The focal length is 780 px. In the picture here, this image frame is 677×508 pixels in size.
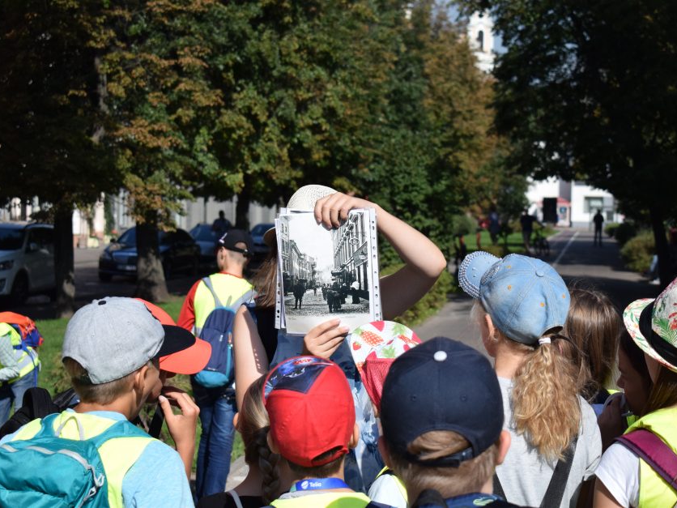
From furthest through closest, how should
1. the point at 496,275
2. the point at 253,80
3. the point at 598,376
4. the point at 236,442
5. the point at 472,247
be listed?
the point at 472,247 → the point at 253,80 → the point at 236,442 → the point at 598,376 → the point at 496,275

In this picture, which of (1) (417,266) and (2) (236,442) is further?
(2) (236,442)

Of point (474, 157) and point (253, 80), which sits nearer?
point (253, 80)

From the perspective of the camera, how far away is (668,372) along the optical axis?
234 cm

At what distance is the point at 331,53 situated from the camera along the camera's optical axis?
19503 mm

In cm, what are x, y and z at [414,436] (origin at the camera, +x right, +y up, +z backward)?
(17, -42, -180)

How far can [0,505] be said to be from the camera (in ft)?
7.15

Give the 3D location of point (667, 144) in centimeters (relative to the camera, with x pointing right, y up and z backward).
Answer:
(794, 264, -1875)

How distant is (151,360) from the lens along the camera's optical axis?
2.51 metres

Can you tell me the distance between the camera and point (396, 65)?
33.6 metres

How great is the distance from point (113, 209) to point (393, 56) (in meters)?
23.6

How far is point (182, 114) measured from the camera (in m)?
15.9

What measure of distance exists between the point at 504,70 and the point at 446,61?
79.1ft

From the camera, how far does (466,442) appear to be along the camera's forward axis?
5.94ft

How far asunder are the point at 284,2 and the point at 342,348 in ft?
54.8

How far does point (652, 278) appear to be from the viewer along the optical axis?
24062mm

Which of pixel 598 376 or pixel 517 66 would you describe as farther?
pixel 517 66

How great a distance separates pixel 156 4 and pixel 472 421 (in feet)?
48.9

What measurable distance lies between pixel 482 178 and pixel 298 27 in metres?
29.8

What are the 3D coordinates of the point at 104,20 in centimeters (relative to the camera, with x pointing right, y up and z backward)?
(-455, 454, -1526)

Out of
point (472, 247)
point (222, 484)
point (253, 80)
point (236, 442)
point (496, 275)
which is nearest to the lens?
point (496, 275)

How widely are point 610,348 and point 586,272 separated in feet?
85.8

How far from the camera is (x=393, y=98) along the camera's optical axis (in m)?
32.1
